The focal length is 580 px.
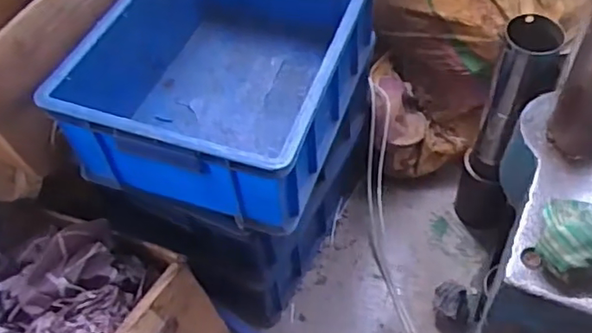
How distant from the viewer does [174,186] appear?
0.697 meters

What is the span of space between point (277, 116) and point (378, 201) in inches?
10.29

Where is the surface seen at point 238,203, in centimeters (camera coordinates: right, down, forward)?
(-6.5, 4.3, 68.1)

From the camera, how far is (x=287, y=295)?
966mm

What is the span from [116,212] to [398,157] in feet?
1.587

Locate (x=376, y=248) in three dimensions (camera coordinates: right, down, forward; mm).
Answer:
(141, 144, 1009)

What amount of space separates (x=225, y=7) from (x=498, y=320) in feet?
2.125

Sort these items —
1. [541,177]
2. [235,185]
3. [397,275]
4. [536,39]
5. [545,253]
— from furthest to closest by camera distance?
[397,275] > [536,39] > [235,185] > [541,177] > [545,253]

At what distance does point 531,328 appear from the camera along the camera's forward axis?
508 millimetres

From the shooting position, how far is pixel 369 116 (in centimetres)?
100.4

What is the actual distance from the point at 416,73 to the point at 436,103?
6.7 cm

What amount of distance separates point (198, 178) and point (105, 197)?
348mm

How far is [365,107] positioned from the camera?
1.004 metres

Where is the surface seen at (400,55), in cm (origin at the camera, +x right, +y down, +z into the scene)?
(19.3, -20.4, 105.7)

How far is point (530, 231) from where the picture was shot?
1.671 feet

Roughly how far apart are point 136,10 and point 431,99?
1.742ft

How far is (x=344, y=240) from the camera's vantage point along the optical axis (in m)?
1.043

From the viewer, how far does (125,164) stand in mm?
707

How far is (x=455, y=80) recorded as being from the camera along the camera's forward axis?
1034 millimetres

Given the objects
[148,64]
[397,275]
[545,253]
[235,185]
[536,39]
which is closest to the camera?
[545,253]

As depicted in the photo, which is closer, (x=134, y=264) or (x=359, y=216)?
(x=134, y=264)

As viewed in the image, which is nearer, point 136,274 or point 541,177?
point 541,177
